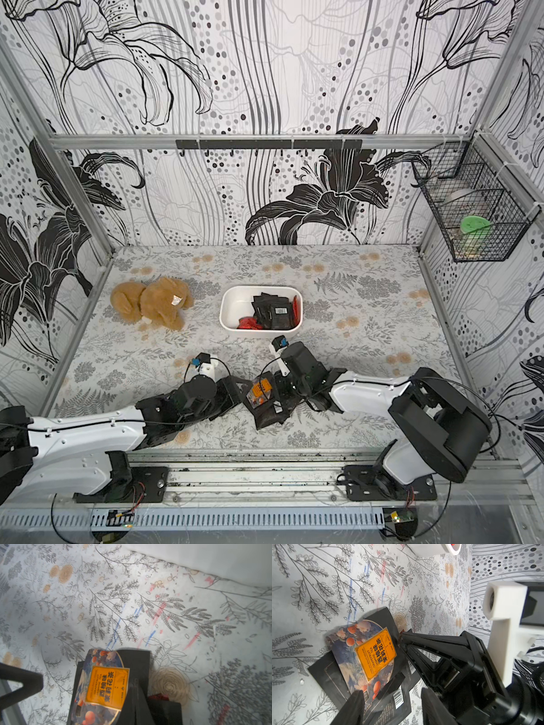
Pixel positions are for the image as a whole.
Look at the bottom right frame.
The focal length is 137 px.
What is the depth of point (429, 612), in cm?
29.4
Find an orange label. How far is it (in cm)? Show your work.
Pixel: (374, 655)
Edges: (367, 640), (385, 666)
Span in the image = √((385 - 367)² + (666 - 640)²) = 32 px
True span ≈ 3.7 cm
Distance = focal length · true span / span in the image = 137 · 3.7 / 32 = 15.8 cm
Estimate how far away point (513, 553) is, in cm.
59.2
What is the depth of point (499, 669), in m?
0.14
